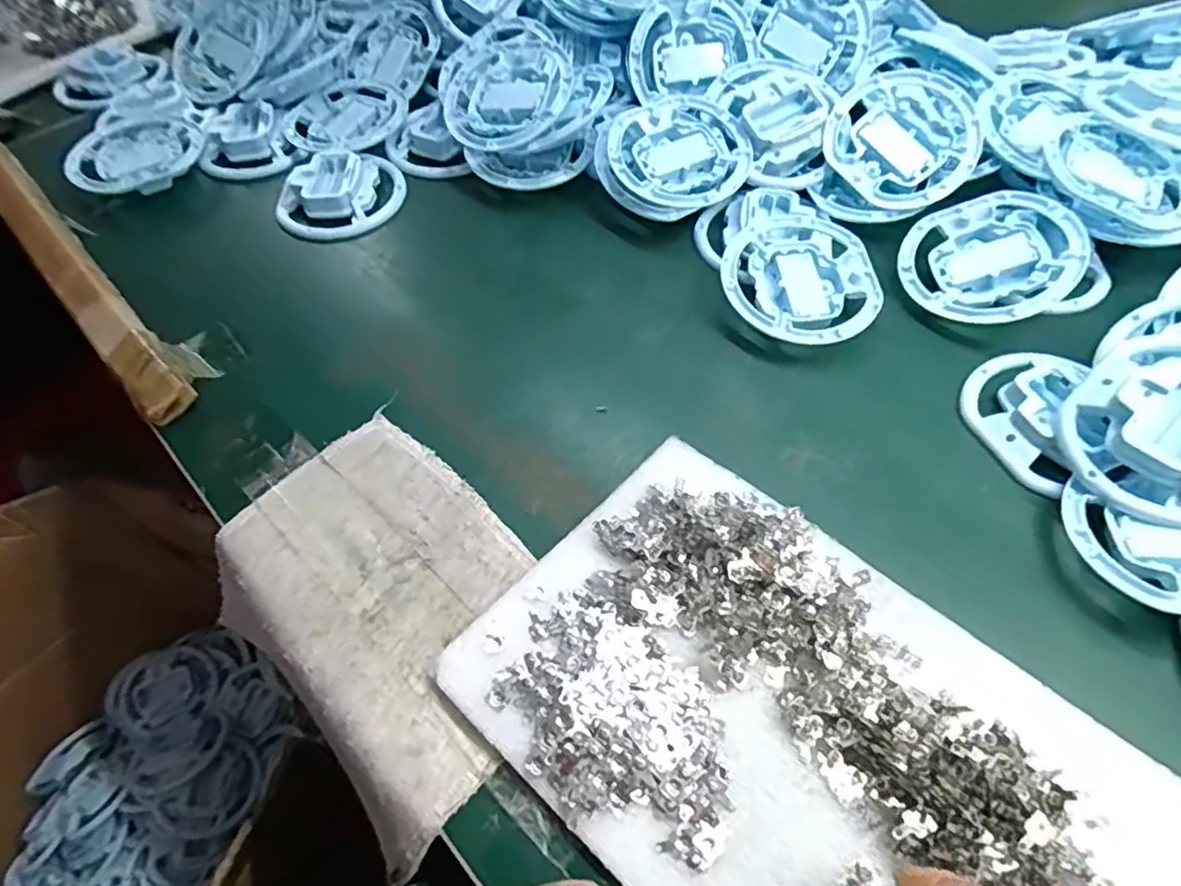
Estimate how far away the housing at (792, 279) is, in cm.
43.7
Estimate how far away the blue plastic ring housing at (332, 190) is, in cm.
51.3
